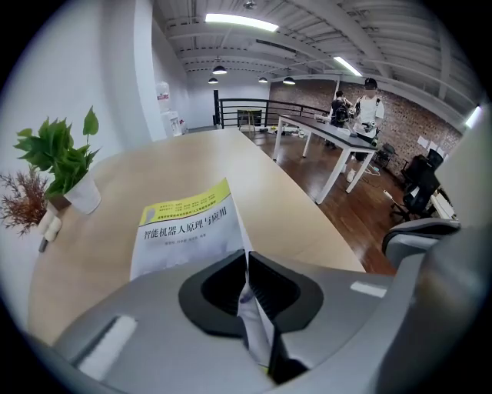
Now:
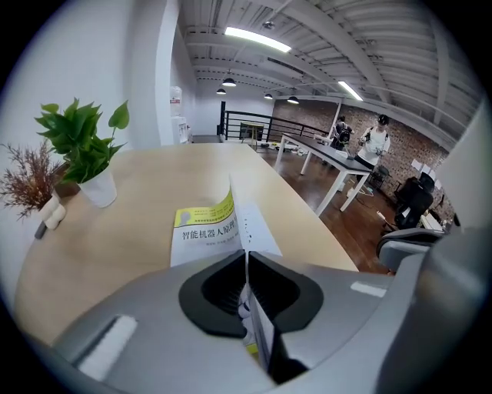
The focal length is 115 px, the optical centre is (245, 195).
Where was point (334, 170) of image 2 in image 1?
[337, 149]
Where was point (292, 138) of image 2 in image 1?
[292, 120]
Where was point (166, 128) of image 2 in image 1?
[156, 125]
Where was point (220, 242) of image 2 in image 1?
[182, 240]
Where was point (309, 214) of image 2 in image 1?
[302, 199]
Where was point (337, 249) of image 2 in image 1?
[337, 243]
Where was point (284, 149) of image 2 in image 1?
[284, 132]
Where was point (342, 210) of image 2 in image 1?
[348, 191]
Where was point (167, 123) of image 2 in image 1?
[156, 120]
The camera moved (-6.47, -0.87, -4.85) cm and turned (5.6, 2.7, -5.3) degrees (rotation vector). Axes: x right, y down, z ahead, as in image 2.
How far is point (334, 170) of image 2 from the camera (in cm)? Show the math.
Match in image 1: (337, 149)
Lens distortion: too large to triangulate
Depth by eye ≈ 300.1 cm
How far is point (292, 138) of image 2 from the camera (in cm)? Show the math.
Match in image 1: (292, 120)
Lens distortion: too large to triangulate
Depth by eye ≈ 147.5 cm
